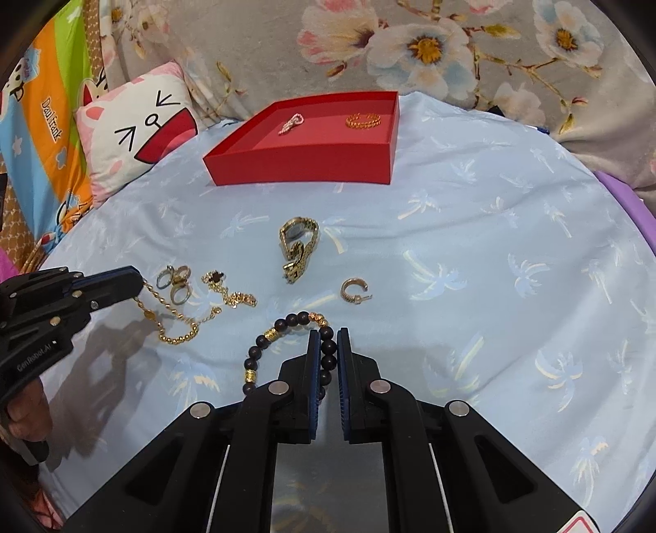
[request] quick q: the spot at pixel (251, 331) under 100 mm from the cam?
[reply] nope
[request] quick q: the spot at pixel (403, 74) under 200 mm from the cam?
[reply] nope
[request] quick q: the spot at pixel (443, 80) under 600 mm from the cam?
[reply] yep
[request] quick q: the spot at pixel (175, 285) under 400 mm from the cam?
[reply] yep
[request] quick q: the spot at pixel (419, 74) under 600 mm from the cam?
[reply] yep
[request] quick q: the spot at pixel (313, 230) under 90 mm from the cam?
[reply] nope
